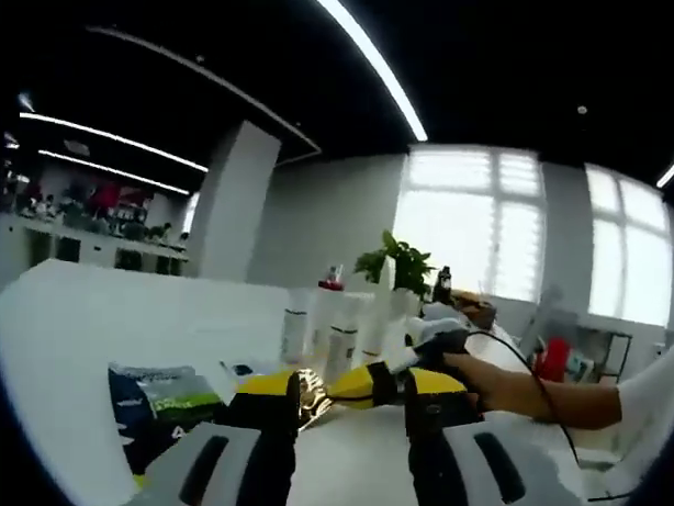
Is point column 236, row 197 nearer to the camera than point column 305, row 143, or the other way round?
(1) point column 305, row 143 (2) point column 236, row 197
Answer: (2) point column 236, row 197
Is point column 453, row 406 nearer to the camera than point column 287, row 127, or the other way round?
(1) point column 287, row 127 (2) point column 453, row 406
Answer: (2) point column 453, row 406
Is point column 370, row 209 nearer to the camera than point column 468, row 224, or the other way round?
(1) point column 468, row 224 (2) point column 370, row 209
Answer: (1) point column 468, row 224
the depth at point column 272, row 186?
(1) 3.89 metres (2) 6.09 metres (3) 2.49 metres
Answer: (1) 3.89 metres
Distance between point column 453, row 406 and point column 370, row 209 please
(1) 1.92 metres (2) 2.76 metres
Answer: (2) 2.76 metres
